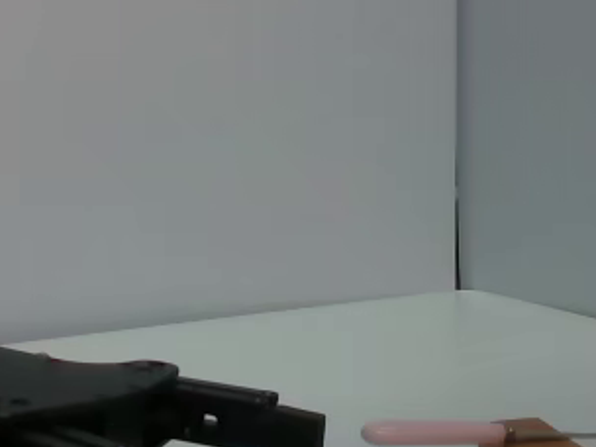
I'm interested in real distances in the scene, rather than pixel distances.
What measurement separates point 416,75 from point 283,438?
61.2cm

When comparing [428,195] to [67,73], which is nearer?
[67,73]

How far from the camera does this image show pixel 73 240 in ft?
2.87

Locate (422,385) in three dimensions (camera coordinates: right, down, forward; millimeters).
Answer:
(74, 96, 699)

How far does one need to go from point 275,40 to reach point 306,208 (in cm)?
13.3

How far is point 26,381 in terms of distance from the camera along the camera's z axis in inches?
14.87

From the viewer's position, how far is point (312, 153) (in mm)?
942

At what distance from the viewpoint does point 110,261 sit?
88.6 cm

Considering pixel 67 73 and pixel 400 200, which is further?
pixel 400 200

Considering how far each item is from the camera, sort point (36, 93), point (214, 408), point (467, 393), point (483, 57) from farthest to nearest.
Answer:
point (483, 57)
point (36, 93)
point (467, 393)
point (214, 408)

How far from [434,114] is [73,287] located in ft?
1.07

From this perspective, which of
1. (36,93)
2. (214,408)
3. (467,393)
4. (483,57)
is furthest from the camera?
(483,57)

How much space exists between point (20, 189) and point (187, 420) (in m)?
0.49

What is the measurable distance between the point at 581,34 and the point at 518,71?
0.07 m

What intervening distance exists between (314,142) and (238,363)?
241 mm

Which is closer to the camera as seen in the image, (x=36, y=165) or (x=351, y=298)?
(x=36, y=165)

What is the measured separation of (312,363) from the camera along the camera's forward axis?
2.489 ft

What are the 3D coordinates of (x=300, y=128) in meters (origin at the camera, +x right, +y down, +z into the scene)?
(0.002, -0.074, 0.936)

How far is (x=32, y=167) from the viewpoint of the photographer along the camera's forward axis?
2.811ft

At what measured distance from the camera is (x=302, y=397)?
2.232 feet

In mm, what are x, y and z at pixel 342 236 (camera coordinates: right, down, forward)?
(36, 10, 960)

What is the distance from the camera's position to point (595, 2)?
33.30 inches

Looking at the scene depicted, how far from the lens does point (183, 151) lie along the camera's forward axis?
89.9 centimetres
